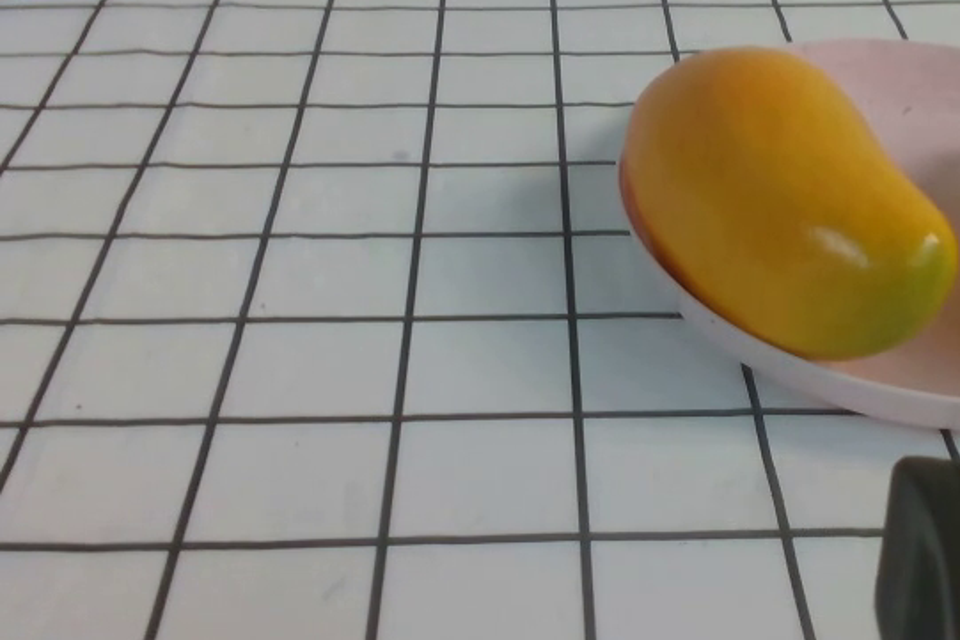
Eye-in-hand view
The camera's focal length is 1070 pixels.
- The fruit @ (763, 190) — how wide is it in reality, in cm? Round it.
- 6cm.
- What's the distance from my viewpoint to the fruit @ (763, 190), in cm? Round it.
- 27cm.
